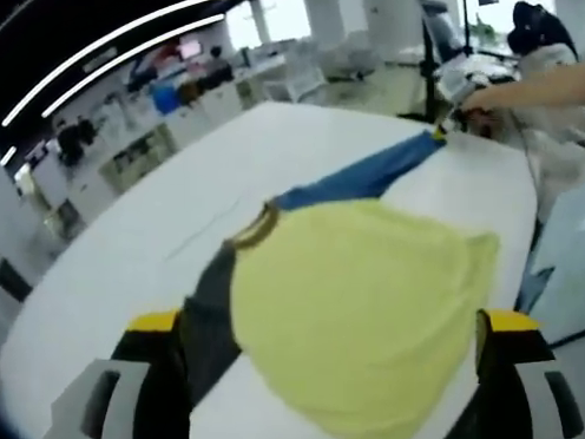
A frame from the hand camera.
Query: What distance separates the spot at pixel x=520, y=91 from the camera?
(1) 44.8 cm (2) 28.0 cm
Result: (2) 28.0 cm
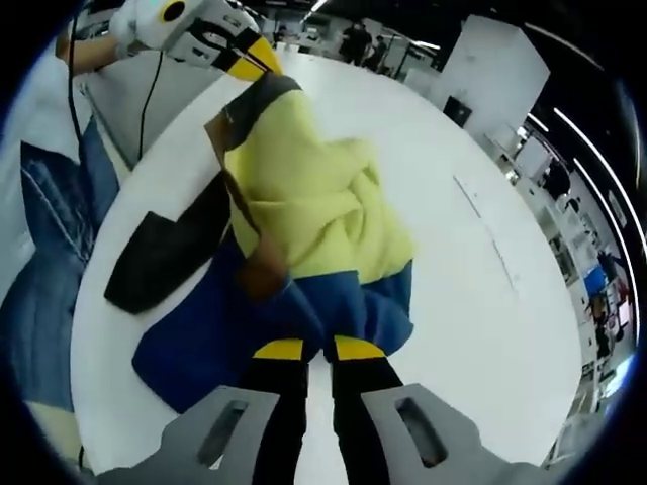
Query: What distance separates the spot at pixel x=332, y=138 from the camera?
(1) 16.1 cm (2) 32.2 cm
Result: (2) 32.2 cm
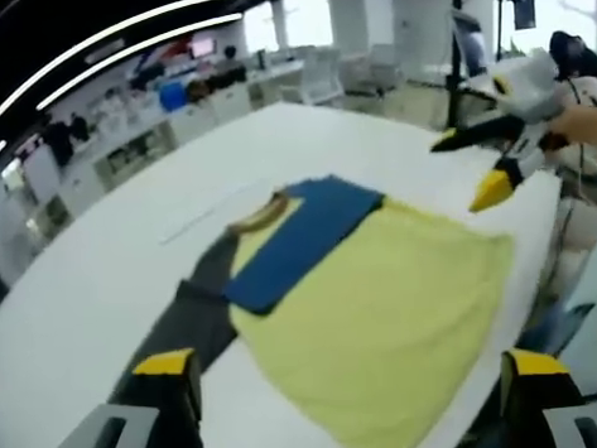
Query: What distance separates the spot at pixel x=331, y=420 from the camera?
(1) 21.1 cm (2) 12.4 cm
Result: (1) 21.1 cm
